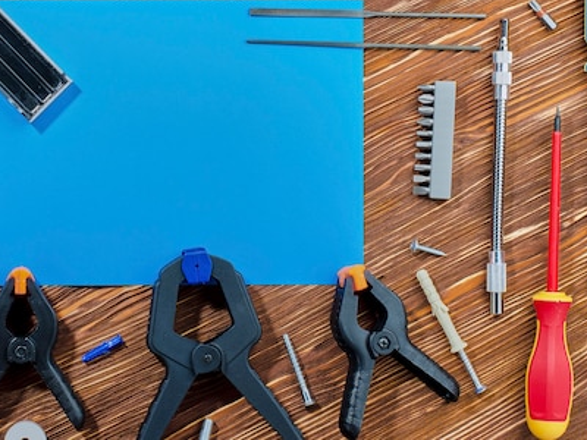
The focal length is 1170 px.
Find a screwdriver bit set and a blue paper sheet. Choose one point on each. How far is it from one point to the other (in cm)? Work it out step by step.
Screwdriver bit set: pixel (435, 140), depth ≈ 77.3 cm
Blue paper sheet: pixel (160, 147), depth ≈ 77.6 cm
Difference in the image plane ≈ 18.1 cm
Depth difference = 77.6 − 77.3 = 0.3 cm
Distance = √(difference in the image plane² + depth difference²) = √(18.1² + 0.3²) = 18.1 cm
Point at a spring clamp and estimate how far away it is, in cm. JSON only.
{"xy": [21, 346], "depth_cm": 74.7}
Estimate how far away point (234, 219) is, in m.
0.777
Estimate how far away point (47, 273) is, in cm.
77.7
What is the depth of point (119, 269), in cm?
77.7
